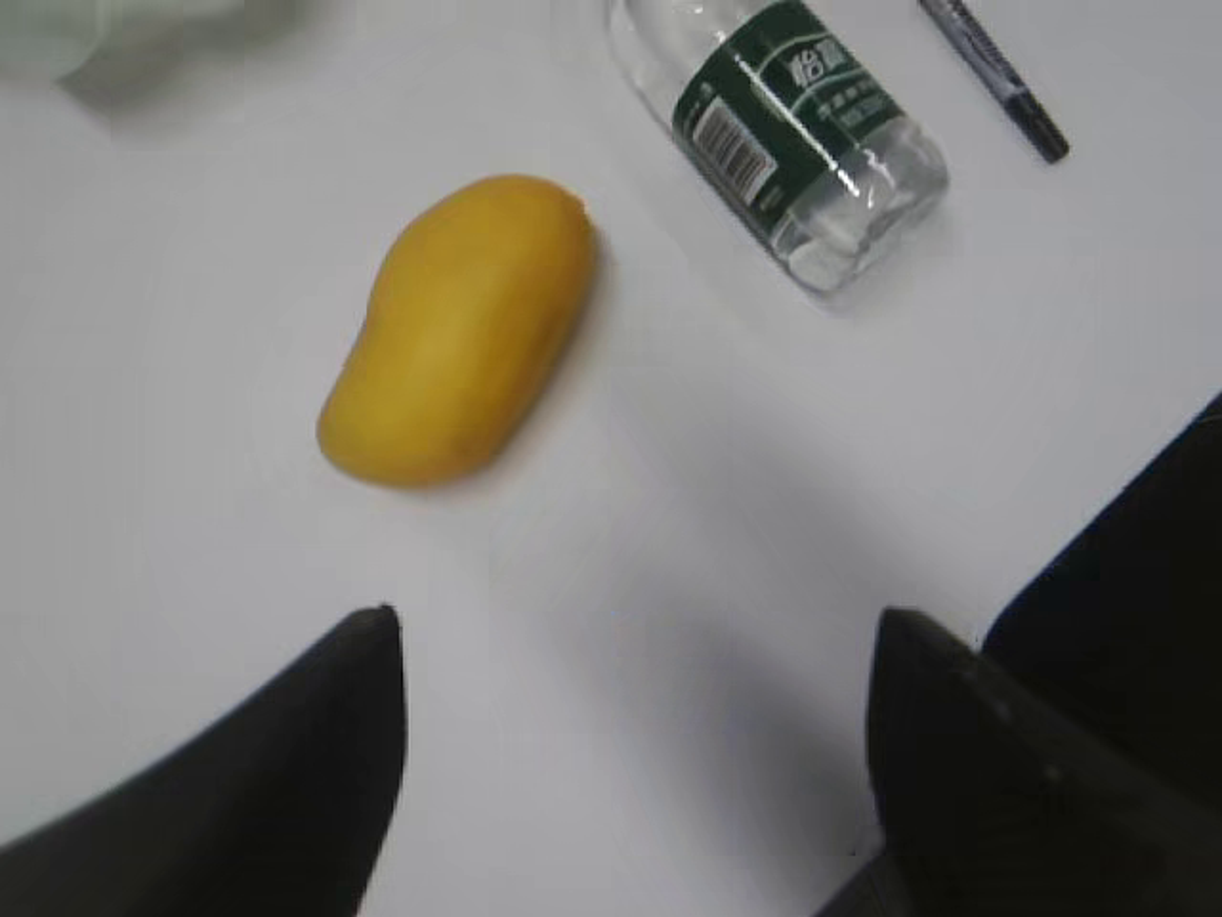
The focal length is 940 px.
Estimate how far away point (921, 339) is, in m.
0.34
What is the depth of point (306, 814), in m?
0.09
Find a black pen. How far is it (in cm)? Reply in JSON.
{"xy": [982, 58], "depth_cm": 33.9}
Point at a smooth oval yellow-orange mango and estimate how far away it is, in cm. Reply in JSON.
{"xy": [482, 287], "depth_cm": 29.5}
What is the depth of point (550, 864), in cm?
32.2
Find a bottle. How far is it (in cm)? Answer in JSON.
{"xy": [799, 138], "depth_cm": 29.2}
